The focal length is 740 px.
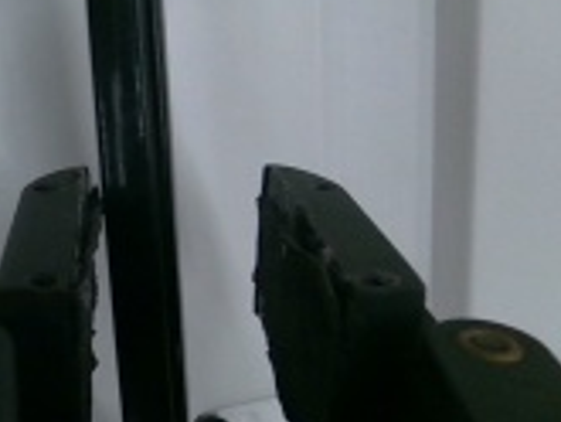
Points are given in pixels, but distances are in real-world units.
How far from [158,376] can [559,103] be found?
0.113 meters

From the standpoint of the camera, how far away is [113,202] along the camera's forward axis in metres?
0.073

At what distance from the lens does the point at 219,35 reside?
0.422ft

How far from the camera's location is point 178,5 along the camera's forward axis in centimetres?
12.1

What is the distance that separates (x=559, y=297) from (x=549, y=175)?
0.027 m

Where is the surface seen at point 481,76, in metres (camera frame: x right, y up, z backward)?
(0.037, 0.026, -0.150)

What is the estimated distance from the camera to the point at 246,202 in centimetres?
12.9

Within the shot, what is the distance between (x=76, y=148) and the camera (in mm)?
101

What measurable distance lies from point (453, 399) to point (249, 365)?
74 mm

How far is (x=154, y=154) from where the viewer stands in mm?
73

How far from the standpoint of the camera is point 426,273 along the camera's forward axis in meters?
0.161

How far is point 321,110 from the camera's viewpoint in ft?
0.465

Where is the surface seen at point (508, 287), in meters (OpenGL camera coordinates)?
(0.045, -0.016, -0.166)

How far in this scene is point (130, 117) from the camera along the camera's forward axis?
71mm

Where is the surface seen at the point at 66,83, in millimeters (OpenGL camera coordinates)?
(-29, 17, -97)

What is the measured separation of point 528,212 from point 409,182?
2.7cm
